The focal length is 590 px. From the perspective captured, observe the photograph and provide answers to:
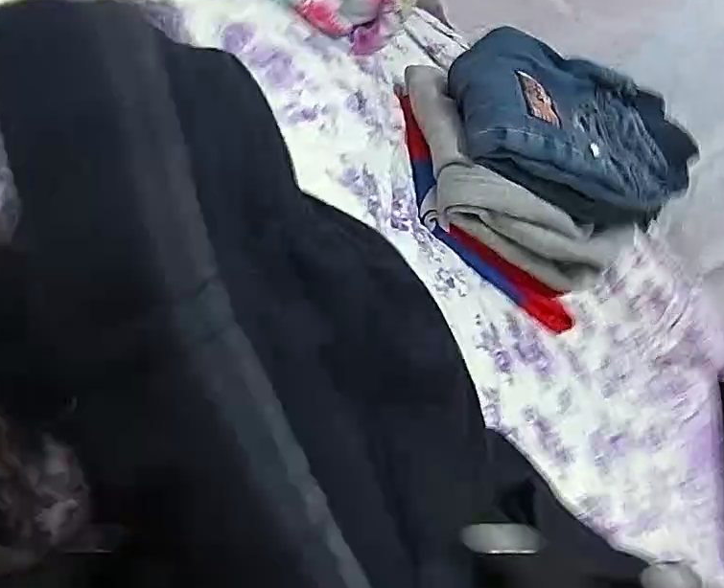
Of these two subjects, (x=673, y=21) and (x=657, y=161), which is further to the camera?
(x=673, y=21)

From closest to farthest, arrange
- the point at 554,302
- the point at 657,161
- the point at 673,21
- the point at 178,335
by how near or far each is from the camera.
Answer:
1. the point at 178,335
2. the point at 657,161
3. the point at 554,302
4. the point at 673,21

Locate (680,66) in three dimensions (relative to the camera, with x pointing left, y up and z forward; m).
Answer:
(-0.548, 0.376, 0.844)

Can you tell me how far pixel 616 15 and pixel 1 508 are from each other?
1001 mm

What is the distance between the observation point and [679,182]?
491mm

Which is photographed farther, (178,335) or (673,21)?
(673,21)

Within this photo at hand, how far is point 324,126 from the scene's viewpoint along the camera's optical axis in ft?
1.112

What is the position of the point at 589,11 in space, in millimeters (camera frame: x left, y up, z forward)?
(-374, 446, 822)

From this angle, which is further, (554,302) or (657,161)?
(554,302)

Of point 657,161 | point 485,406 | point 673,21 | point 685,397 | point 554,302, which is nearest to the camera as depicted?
point 485,406

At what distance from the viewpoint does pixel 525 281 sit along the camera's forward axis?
51.1 centimetres

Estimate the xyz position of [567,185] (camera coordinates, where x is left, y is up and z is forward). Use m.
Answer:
(-0.172, 0.089, 0.468)

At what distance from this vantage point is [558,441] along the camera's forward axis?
411 millimetres

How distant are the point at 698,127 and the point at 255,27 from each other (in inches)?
34.03

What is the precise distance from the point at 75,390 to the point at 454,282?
13.52 inches

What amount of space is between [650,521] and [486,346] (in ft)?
1.046

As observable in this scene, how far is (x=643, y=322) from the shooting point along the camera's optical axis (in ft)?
3.158

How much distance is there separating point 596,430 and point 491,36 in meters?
0.368

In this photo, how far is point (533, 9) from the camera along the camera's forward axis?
831 millimetres

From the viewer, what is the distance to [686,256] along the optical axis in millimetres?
1069

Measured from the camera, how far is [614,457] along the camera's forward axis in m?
0.508

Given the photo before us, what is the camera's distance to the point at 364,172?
346 millimetres

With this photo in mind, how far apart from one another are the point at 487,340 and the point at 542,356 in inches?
4.28
